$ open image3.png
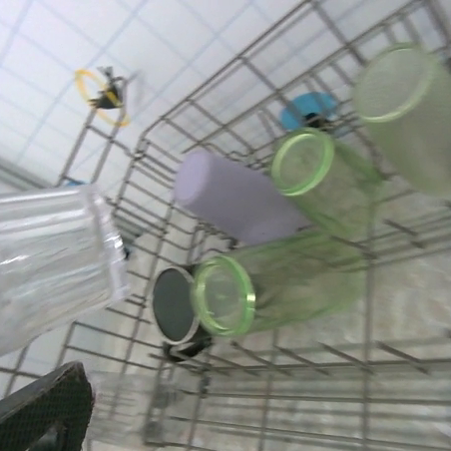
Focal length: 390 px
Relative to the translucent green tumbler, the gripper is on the left.
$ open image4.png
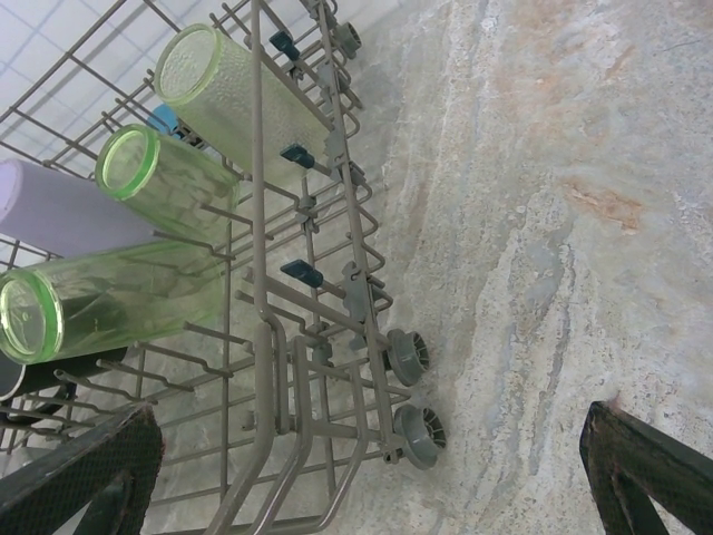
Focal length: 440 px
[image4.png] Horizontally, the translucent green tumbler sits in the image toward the left.
